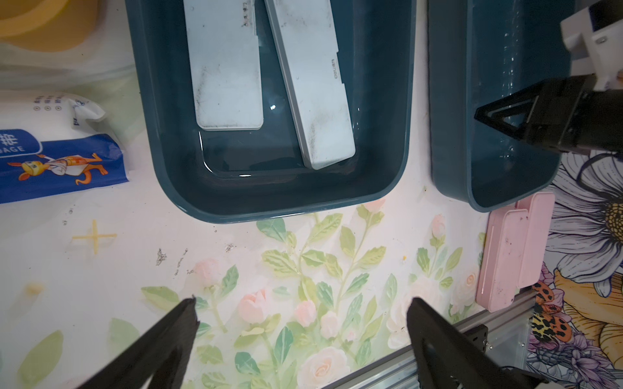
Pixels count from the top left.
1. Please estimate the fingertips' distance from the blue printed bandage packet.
About 225mm.
